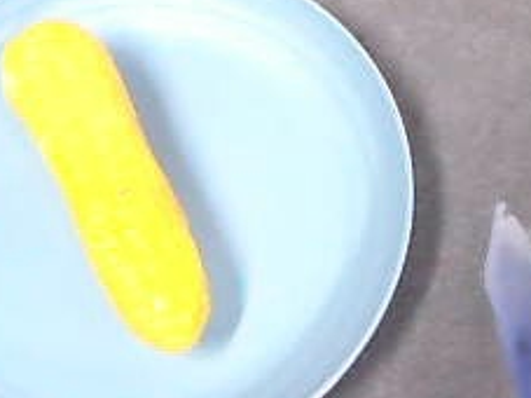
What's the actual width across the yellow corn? approx. 3.3 centimetres
